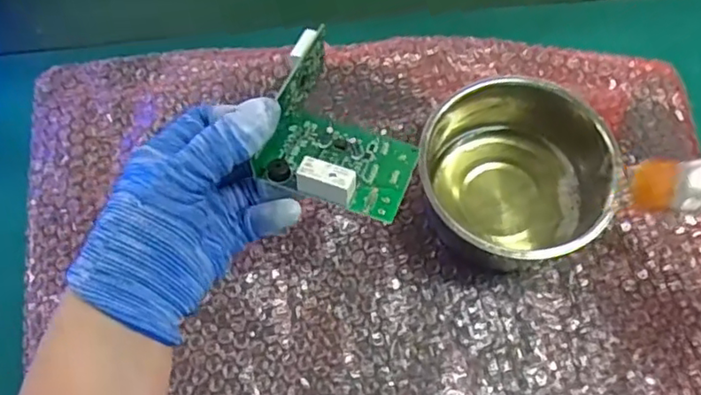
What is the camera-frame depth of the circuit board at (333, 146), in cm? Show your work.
Edges: (325, 24), (267, 181)
Actual size across the view ~ 9.4 cm
Apparent size = sqrt((325 - 267)**2 + (181 - 24)**2) = 167 px
Focal length ~ 600 px
Distance = focal length * actual size / apparent size = 600 * 9.4 / 167 = 33.8 cm
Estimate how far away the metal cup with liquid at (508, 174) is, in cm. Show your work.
Edges: (418, 173), (623, 173)
Actual size across the view ~ 13.9 cm
Apparent size = 623 - 418 = 205 px
Distance = focal length * actual size / apparent size = 600 * 13.9 / 205 = 40.7 cm
